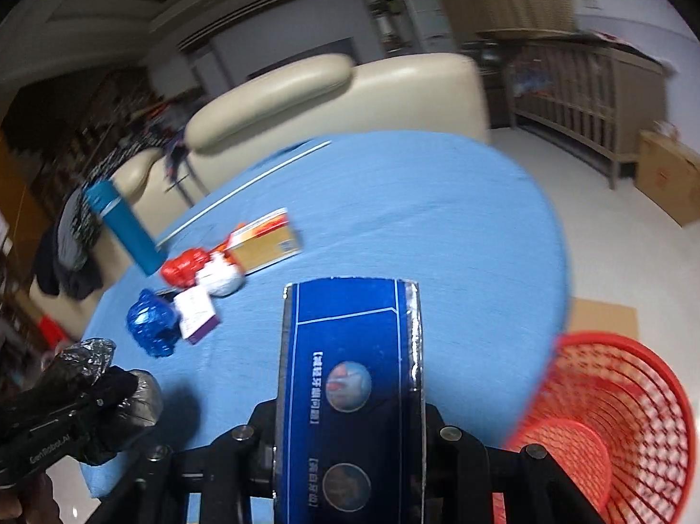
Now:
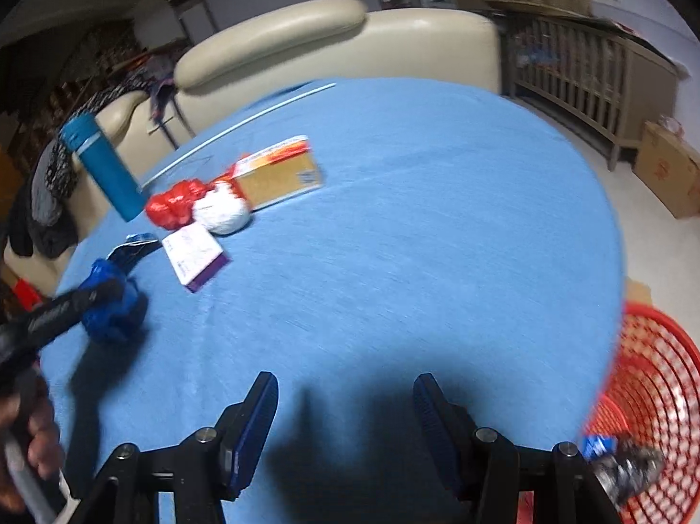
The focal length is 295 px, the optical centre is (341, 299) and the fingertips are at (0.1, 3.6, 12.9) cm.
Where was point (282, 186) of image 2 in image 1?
[267, 254]
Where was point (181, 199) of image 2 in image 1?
[188, 265]
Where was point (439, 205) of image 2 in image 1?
[394, 265]
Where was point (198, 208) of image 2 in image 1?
[199, 277]
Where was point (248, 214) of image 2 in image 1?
[241, 277]
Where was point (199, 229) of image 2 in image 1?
[201, 291]
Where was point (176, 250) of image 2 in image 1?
[182, 308]
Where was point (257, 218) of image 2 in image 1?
[249, 281]
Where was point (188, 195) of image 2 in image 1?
[193, 262]
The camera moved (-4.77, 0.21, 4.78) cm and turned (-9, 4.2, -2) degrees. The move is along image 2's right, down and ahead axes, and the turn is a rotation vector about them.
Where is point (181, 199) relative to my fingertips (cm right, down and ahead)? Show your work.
In image 1: (188, 265)
Lens distortion: too large to triangulate
Estimated depth ≈ 25.4 cm
Right of the camera ≈ -16.3 cm
Down from the camera ≈ -10.2 cm
From the fingertips = (right, down, depth) − fingertips = (-16.3, -10.2, 25.4) − (0.1, 3.6, 12.9) = (-16.4, -13.8, 12.5) cm
If I closed now, would that point be between the fingertips? no
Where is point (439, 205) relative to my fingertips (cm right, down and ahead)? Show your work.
In image 1: (394, 265)
Lens distortion: too large to triangulate
Estimated depth ≈ 22.4 cm
Right of the camera ≈ 8.0 cm
Down from the camera ≈ -7.7 cm
From the fingertips = (right, down, depth) − fingertips = (8.0, -7.7, 22.4) − (0.1, 3.6, 12.9) = (7.9, -11.3, 9.5) cm
If I closed now, would that point be between the fingertips? no
